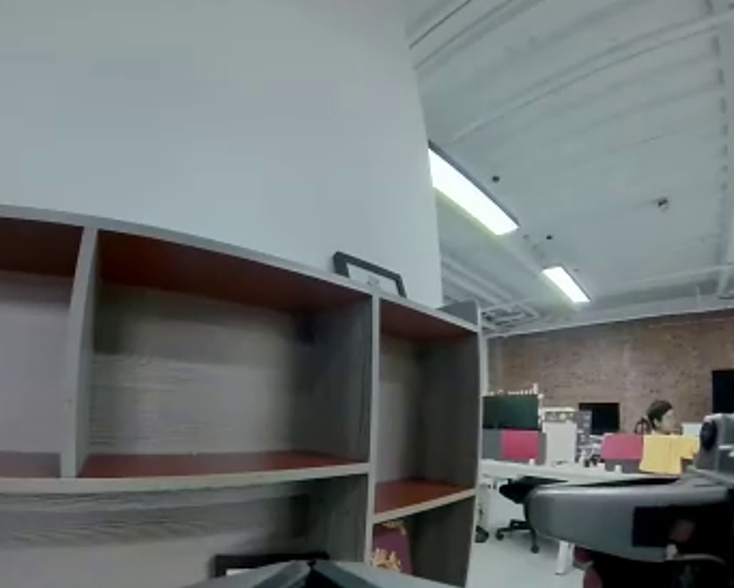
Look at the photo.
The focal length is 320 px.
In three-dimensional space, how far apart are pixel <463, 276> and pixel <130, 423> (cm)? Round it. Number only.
403
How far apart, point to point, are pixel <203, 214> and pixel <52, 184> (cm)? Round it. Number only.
20
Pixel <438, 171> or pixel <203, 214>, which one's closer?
pixel <203, 214>
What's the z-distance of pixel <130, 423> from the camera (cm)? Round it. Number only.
28
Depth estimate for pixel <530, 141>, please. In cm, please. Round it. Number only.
220
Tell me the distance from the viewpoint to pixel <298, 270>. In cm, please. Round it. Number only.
34
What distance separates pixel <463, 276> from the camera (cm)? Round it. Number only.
404
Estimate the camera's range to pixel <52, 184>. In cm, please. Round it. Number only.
30
